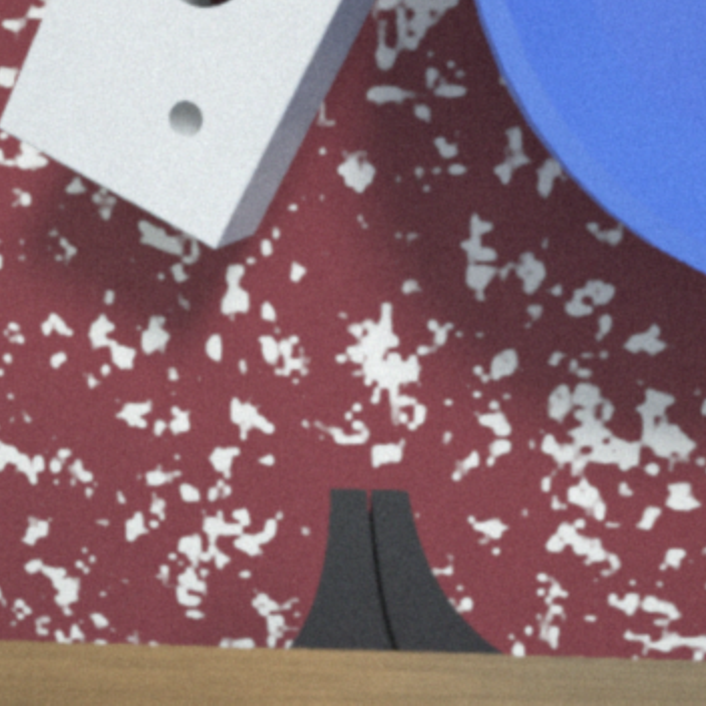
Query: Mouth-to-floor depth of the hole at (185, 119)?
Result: 0.7 cm.
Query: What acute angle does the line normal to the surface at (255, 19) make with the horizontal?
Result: 90°.
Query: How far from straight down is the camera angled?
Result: 13°.
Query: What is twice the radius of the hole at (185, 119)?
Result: 0.9 cm.
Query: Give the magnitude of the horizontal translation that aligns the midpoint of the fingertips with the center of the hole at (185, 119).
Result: 8.9 cm.
